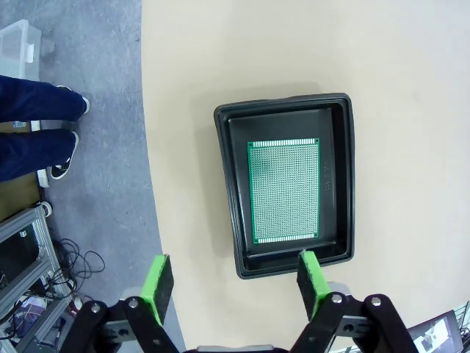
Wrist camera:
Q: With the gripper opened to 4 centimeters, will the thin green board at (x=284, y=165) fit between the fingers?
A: Nope
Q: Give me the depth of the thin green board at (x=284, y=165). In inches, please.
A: 11.2 inches
